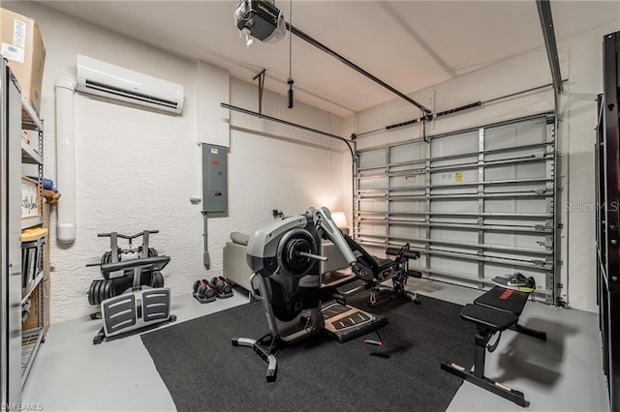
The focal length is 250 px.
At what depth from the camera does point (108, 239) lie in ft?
9.90

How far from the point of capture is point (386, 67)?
3.72m

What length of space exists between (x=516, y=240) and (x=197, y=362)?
4110 mm

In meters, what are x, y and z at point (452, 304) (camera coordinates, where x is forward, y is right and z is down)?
(3.20, 1.80, 1.24)

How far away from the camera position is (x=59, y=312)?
2.68 meters

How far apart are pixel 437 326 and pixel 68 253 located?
13.1 ft

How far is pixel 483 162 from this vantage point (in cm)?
372

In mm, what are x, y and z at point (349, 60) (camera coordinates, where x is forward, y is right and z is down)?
(3535, 548, -2036)

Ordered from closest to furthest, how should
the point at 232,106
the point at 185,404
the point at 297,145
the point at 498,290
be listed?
the point at 185,404
the point at 498,290
the point at 232,106
the point at 297,145

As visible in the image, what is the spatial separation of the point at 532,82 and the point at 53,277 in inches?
242

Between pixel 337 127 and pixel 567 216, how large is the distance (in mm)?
4133

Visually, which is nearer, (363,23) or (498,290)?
(498,290)

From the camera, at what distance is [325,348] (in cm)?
220

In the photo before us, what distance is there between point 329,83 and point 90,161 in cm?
350

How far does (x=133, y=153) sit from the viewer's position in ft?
10.3

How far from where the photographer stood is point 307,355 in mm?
2098

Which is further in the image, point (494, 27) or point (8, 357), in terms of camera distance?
point (494, 27)

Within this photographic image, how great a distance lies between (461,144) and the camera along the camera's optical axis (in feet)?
13.2

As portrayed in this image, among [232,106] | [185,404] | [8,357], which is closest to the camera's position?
[8,357]

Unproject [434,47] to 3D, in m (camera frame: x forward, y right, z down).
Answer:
(3.28, 1.61, -2.05)

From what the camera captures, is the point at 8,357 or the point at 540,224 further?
the point at 540,224

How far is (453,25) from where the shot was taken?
2.86 meters

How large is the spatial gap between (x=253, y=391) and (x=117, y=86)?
3372 millimetres
